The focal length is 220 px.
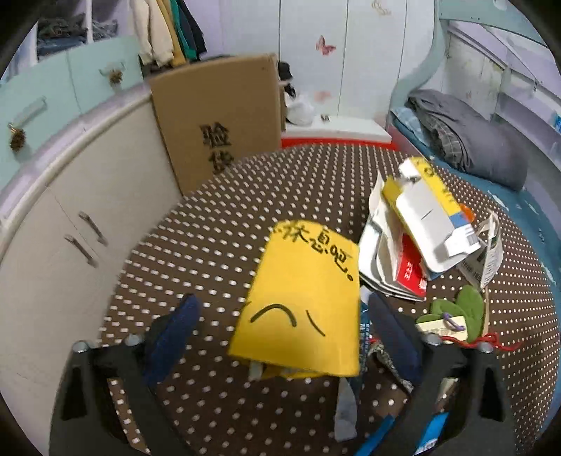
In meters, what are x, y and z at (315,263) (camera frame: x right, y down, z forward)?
(0.019, 0.016, 0.122)

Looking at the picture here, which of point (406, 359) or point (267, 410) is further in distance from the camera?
point (267, 410)

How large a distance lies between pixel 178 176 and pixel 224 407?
92.6 centimetres

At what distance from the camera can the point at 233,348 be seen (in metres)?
0.09

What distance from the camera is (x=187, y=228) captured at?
19.9 centimetres

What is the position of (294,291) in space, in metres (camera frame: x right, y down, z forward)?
(0.006, 0.030, 0.110)

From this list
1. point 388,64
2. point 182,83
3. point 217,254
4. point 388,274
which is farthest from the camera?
point 388,64

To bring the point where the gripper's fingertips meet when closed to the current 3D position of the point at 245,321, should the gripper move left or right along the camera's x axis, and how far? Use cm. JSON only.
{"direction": "left", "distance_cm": 1.8}

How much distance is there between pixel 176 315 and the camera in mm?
86

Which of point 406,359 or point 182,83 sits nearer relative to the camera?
point 406,359

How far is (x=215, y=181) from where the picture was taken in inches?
9.75

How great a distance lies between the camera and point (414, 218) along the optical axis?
5.77 inches

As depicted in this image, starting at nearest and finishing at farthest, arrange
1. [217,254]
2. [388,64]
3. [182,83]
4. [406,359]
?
[406,359], [217,254], [182,83], [388,64]

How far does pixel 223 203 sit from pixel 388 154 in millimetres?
261

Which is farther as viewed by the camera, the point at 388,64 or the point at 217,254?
the point at 388,64

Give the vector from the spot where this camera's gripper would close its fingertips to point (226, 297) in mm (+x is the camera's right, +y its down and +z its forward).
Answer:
(-42, 13, 23)

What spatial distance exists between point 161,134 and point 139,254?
0.74 meters

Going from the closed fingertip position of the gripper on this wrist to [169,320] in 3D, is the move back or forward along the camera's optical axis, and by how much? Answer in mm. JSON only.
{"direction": "back", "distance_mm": 50}

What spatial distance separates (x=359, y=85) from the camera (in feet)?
3.68

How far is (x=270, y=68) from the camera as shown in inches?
20.89

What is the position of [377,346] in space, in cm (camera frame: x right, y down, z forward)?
(6.2, 7.2, 11.6)

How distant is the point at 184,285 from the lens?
160 millimetres

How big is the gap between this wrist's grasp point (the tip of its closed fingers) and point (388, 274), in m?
0.08

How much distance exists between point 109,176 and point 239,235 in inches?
21.44

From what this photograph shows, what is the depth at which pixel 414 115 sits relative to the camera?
1.06m

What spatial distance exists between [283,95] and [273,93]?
462mm

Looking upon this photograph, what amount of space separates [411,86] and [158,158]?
1601mm
